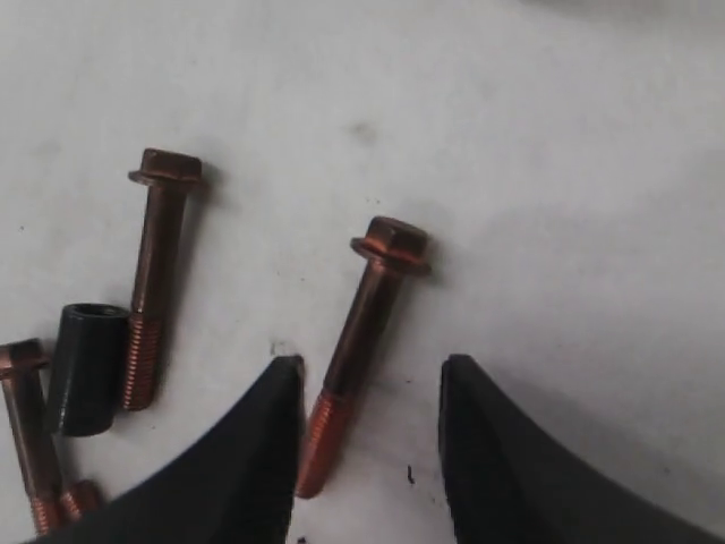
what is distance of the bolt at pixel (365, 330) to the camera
5.1 inches or so.
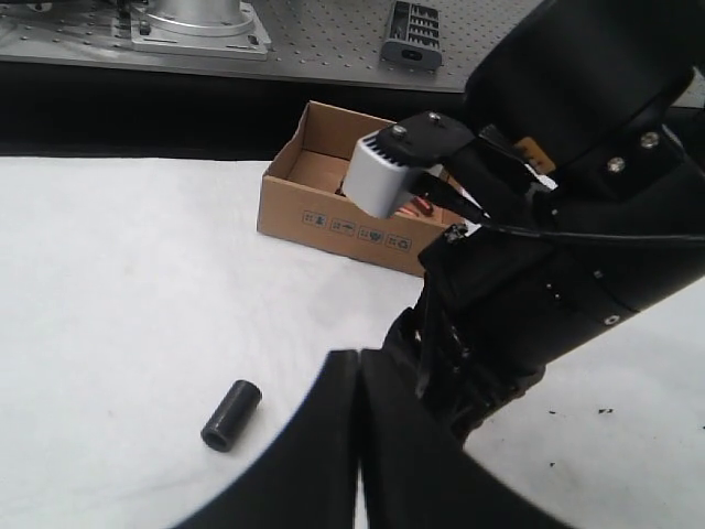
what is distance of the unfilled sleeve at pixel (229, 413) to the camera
10.8 inches or so.
